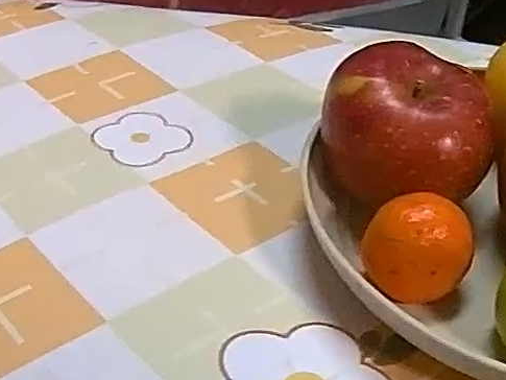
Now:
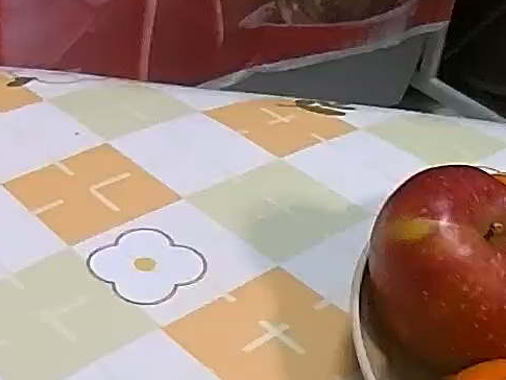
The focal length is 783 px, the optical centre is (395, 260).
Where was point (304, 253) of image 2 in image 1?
[277, 131]
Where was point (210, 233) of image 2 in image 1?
[198, 116]
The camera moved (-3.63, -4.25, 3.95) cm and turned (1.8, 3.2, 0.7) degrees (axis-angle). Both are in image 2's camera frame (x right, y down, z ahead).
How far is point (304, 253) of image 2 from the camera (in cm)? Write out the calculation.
In image 1: (277, 131)
Lens distortion: small
Corrected for the turn = (277, 131) rotated by (-1.8, -3.2, -0.7) degrees = (231, 157)
Parallax in y = 157 - 253 = -96 px
Pixels from centre = 157 - 260 = -103 px
Depth = (focal length × move down - pixels from centre × move ahead) / parallax = (783 × (-4.25) - (-103) × 3.95) / (-96) = (-3327.75 - (-406.85)) / (-96) = -2920.9 / (-96) = 30.4 cm
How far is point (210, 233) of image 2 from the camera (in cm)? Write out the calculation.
In image 1: (198, 116)
Lens distortion: too large to triangulate
Depth ≈ 29.8 cm
